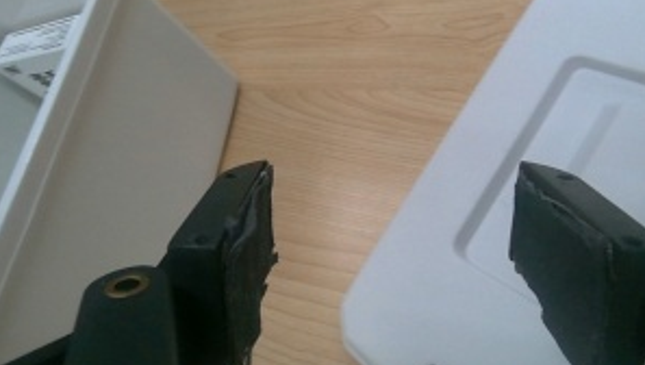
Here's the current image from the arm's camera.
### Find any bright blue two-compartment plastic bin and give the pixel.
not found

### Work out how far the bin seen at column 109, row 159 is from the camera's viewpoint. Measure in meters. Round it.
0.25 metres

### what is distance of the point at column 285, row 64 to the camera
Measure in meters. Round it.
0.34 metres

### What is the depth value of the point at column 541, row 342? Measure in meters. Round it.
0.18 metres

